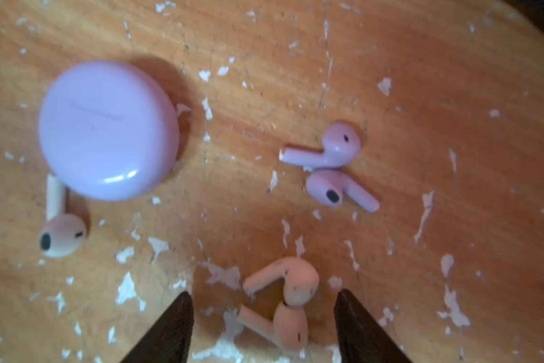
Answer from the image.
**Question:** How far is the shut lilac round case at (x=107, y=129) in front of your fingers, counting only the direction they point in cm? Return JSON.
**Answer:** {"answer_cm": 1.6}

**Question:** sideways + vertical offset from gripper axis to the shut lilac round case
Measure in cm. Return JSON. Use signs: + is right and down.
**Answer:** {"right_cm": -5.5, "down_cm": -6.5}

